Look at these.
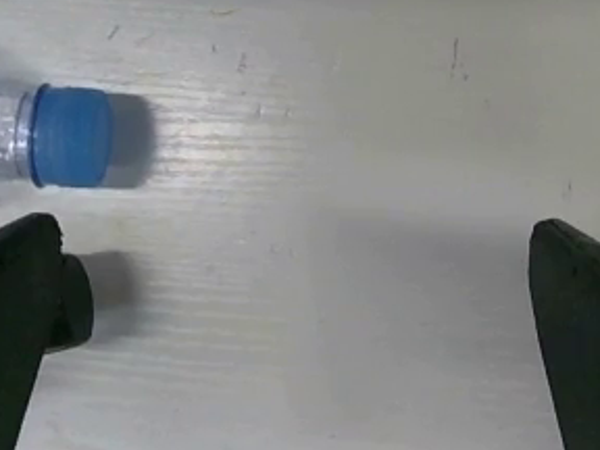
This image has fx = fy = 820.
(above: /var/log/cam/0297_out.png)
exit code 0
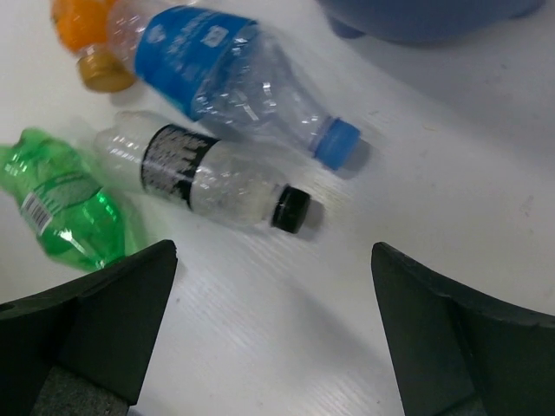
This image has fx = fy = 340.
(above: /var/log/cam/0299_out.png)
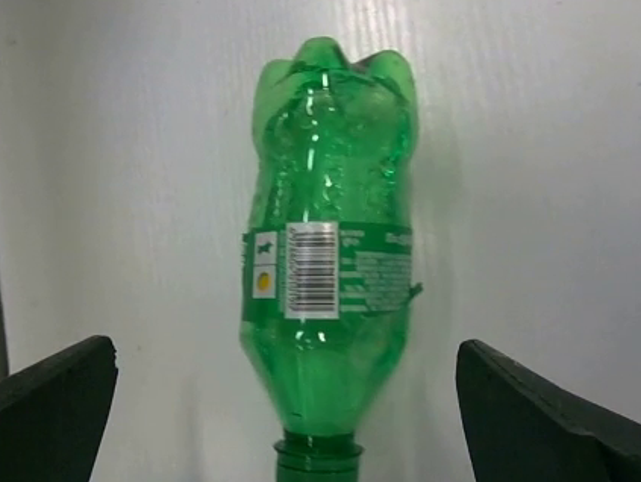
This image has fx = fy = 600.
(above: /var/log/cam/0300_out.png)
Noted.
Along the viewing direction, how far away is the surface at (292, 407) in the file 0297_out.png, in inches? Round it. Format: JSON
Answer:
{"answer_in": 11}
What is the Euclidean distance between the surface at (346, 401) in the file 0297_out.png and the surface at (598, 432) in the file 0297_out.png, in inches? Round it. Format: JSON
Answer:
{"answer_in": 6}
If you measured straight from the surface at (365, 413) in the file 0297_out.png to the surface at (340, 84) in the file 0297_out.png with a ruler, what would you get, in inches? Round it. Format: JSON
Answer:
{"answer_in": 4}
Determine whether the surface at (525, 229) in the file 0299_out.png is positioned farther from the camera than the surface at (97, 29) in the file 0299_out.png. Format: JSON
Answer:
{"answer": false}
